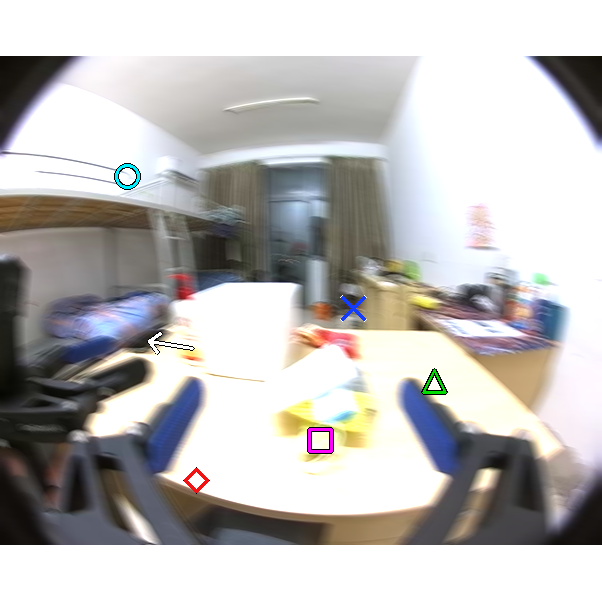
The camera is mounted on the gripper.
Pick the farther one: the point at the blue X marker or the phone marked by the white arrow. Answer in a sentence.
In terms of distance to the camera, between the point at the blue X marker and the phone marked by the white arrow the larger belongs to the point at the blue X marker.
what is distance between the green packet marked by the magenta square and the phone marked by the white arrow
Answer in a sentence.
The actual distance between the green packet marked by the magenta square and the phone marked by the white arrow is close to 55 cm.
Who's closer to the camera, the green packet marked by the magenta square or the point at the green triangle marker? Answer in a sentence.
For the green packet marked by the magenta square versus the point at the green triangle marker, closer to the camera is the green packet marked by the magenta square.
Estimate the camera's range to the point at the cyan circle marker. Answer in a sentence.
Along the camera's viewing axis, the point at the cyan circle marker is 192 cm out.
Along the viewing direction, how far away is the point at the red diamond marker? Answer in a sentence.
The range from the camera to the point at the red diamond marker is 19 cm.
